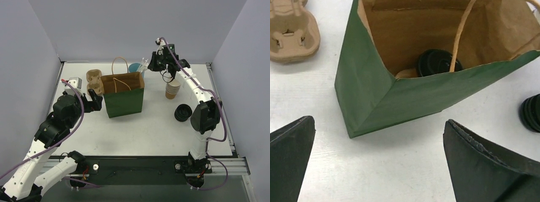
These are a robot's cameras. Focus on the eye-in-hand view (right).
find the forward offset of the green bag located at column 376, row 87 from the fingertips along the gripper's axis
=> around 3.4 inches
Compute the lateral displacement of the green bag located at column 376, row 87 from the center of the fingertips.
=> left: 0.3 inches
